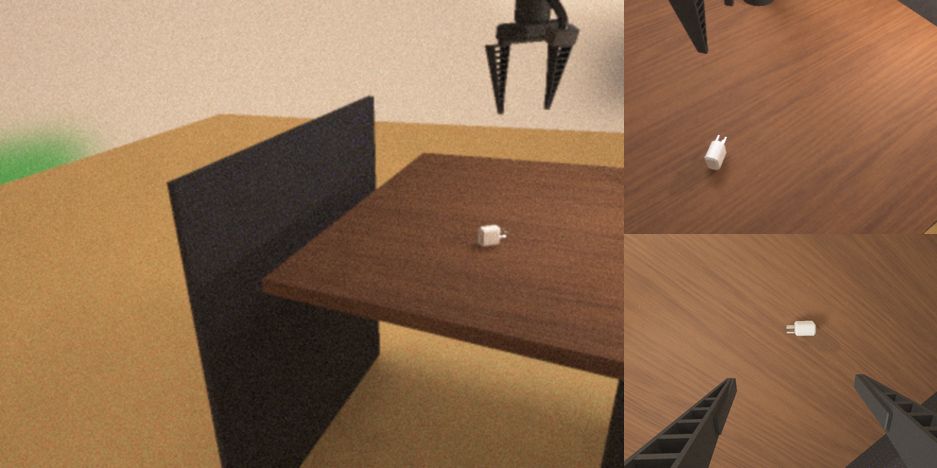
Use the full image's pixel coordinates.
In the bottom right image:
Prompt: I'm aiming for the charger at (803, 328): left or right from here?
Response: right

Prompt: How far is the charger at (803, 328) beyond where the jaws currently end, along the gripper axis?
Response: ~220 mm

